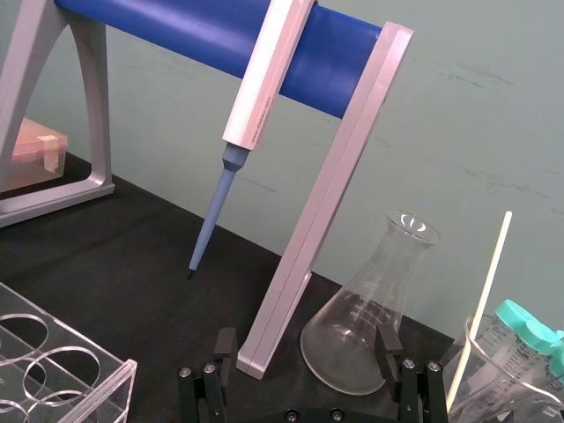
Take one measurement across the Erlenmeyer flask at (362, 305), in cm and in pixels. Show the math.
Physical span ≈ 15.5 cm
Edges: (331, 386), (399, 211)
Apparent span = √((399 - 331)² + (386 - 211)²) = 188 px
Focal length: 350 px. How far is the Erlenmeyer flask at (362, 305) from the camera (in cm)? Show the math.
Distance from the camera = focal length · physical span / apparent span = 350 · 15.5 / 188 = 28.9 cm
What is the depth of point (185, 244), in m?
0.409
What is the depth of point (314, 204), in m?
0.250
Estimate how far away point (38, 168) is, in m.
0.407
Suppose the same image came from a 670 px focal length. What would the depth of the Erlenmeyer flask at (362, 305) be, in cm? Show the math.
Distance from the camera = focal length · physical span / apparent span = 670 · 15.5 / 188 = 55.2 cm
